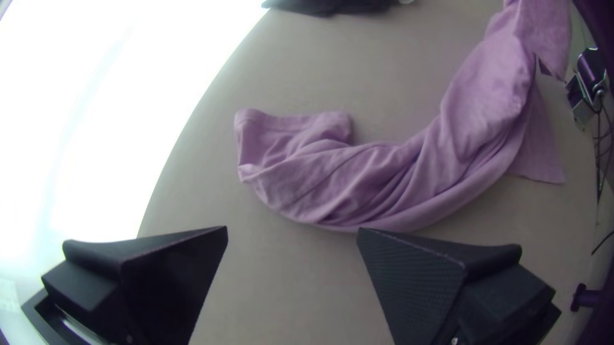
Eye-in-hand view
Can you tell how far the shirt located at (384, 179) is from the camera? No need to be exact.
The shirt located at (384, 179) is at a depth of 17 cm.
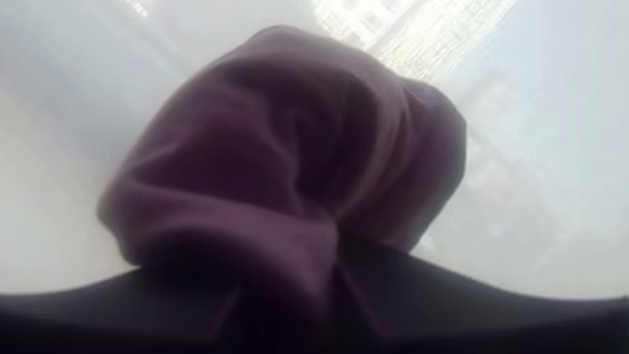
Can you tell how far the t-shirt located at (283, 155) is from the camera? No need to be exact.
The t-shirt located at (283, 155) is at a depth of 8 cm.
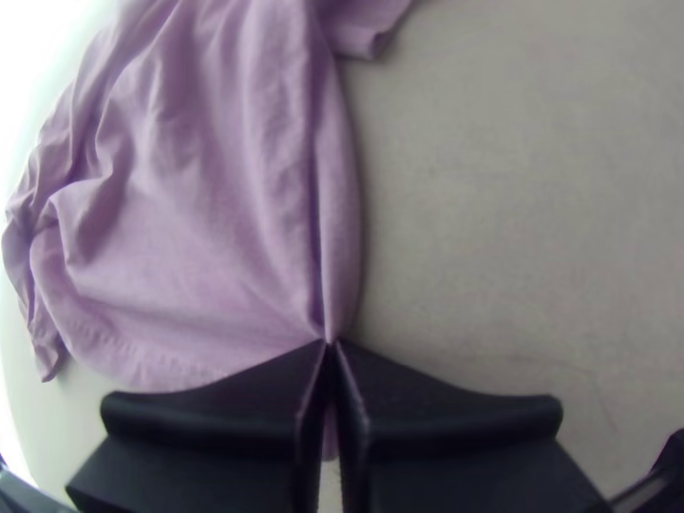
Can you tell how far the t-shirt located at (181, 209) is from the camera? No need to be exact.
The t-shirt located at (181, 209) is at a depth of 13 cm.
